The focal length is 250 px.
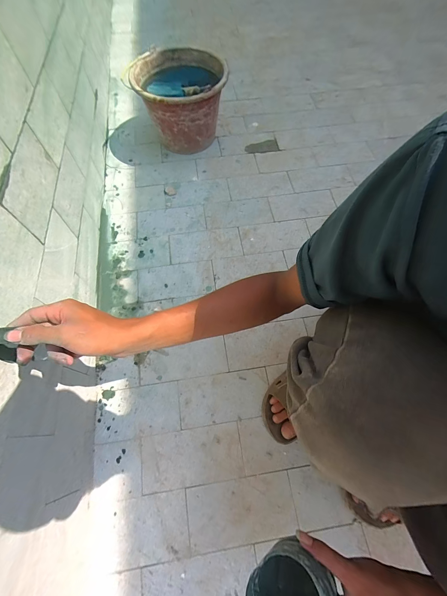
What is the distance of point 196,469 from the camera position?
50.0 centimetres

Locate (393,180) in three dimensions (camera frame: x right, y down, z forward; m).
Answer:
(0.109, -0.075, 0.163)

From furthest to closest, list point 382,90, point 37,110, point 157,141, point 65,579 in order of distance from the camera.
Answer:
point 382,90 > point 157,141 > point 37,110 > point 65,579

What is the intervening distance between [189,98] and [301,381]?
2.459ft

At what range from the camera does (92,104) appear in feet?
2.578

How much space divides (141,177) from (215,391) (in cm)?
68.3

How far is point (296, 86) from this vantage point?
3.155 ft

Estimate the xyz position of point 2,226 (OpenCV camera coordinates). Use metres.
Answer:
(-0.313, -0.102, 0.360)

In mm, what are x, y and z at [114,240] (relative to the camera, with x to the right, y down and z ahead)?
(-308, -161, 714)

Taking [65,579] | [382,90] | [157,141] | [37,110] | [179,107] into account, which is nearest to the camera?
[65,579]

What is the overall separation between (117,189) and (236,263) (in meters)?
0.448

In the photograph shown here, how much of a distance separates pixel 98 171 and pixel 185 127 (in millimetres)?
289

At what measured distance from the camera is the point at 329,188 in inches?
30.86

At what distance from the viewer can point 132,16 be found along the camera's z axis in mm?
1181

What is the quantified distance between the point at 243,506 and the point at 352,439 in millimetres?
441

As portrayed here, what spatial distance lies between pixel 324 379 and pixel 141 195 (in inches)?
30.42

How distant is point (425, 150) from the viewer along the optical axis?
0.472 feet

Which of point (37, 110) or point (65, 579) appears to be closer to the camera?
point (65, 579)

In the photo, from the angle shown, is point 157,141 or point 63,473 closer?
point 63,473

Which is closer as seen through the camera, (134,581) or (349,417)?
(349,417)

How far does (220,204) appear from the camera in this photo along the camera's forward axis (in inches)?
30.22

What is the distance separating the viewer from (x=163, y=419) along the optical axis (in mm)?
534

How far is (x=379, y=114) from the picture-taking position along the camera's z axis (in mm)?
921
